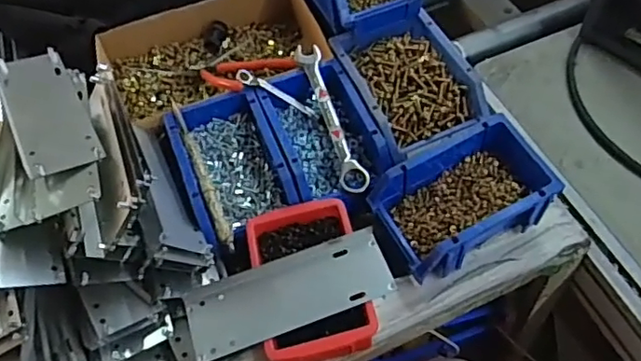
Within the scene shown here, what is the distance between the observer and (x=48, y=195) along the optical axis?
49.4 centimetres

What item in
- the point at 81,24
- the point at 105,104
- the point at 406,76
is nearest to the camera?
the point at 105,104

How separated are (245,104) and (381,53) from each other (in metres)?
0.17

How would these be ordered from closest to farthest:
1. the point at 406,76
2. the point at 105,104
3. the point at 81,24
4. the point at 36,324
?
the point at 36,324 < the point at 105,104 < the point at 406,76 < the point at 81,24

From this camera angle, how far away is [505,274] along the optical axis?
21.51 inches

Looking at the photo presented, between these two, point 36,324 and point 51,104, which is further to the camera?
point 51,104

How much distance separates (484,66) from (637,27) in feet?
0.65

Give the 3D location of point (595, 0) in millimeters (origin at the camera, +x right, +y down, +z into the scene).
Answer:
(352, -230, 712)

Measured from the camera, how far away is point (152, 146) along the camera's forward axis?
2.032ft

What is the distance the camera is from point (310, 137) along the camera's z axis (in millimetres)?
631

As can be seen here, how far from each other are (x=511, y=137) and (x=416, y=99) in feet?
0.38

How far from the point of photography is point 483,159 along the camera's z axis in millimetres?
580

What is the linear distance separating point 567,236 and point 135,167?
421 mm

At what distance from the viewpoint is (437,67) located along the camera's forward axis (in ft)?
2.08

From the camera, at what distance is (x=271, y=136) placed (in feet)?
1.95

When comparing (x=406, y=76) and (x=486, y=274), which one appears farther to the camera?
(x=406, y=76)

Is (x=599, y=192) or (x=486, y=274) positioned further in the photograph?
(x=599, y=192)

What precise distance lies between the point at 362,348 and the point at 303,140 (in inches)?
9.39

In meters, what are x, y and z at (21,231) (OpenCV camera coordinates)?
(-0.260, 0.045, 0.506)

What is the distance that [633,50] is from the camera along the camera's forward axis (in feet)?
2.40

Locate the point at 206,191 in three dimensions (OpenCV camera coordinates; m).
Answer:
(-0.113, 0.011, 0.570)

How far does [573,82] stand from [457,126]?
0.761 ft

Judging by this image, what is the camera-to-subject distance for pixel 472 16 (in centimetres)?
118.5
